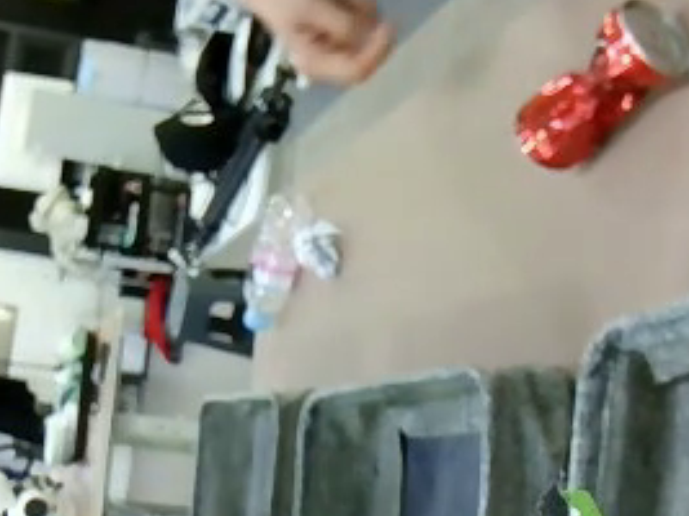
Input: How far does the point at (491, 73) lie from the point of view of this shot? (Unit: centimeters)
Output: 74.6 centimeters
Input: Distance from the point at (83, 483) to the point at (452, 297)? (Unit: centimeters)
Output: 192.6 centimeters
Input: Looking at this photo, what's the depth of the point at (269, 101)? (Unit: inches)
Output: 67.1 inches
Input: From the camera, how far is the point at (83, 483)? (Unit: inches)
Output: 95.1 inches
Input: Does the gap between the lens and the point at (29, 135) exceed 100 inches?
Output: yep
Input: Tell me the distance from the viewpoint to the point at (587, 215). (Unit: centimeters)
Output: 60.2 centimeters
